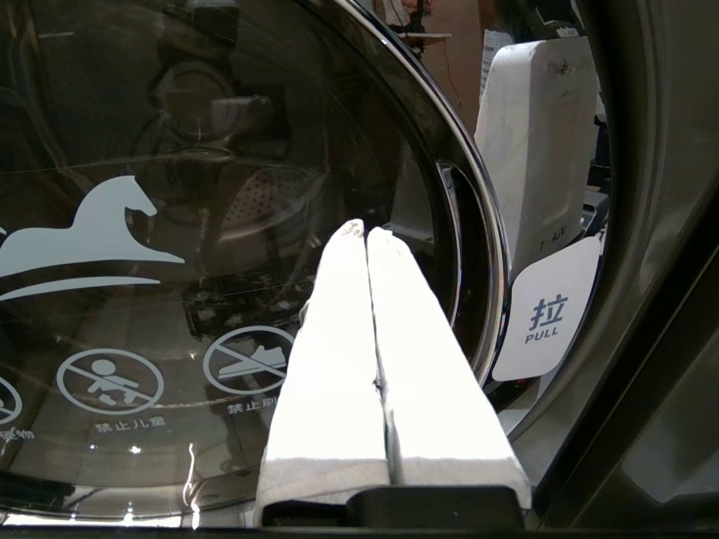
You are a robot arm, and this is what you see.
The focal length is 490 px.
Please tell me whether the point at x=662, y=365 or the point at x=73, y=406 is farther from the camera.
the point at x=662, y=365
Determine whether the point at x=105, y=225 is positioned at a distance of less than 8 centimetres from the camera. Answer yes or no.
no
Compute the depth of the point at x=388, y=188 in camera coordinates. (in cm) No need to be exact. Don't use digits.
twenty-one centimetres
the depth at the point at x=517, y=145, in cm? No need to be exact. Don't use digits.
twenty centimetres
What is the distance between the point at x=517, y=145 and the point at x=73, y=406, measured point to point, in cm? No need to be exact. Don't use digits.
twenty-six centimetres
Estimate the camera's range to the point at x=648, y=60. (in cm) No need to be exact. Don't use digits.
nineteen centimetres
